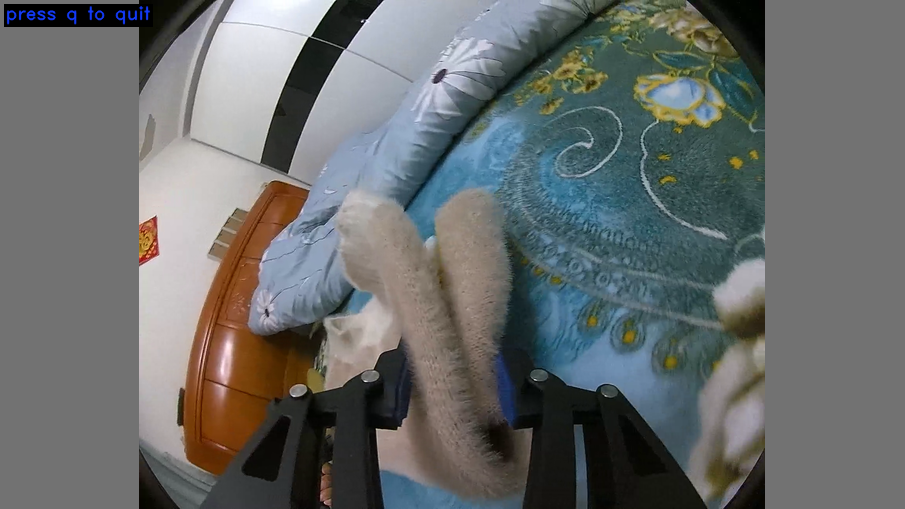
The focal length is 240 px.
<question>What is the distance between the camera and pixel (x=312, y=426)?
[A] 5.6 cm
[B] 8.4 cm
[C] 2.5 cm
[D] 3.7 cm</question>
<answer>[A]</answer>
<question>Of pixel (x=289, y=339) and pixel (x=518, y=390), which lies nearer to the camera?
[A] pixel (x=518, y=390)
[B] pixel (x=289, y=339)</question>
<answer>[A]</answer>
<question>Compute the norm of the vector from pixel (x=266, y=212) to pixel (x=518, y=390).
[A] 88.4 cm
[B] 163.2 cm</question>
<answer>[B]</answer>
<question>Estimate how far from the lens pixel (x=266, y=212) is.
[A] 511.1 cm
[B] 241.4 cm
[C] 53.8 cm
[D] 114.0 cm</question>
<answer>[D]</answer>
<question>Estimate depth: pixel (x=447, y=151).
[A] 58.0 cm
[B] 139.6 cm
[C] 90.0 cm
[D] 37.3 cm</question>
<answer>[D]</answer>
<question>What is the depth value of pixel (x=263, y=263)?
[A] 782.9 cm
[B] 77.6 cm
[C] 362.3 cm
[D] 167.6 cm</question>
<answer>[B]</answer>
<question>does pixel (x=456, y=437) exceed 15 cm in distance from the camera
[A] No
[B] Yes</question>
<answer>[A]</answer>
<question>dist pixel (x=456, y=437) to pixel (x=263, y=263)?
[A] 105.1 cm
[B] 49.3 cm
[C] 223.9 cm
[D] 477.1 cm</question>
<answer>[A]</answer>
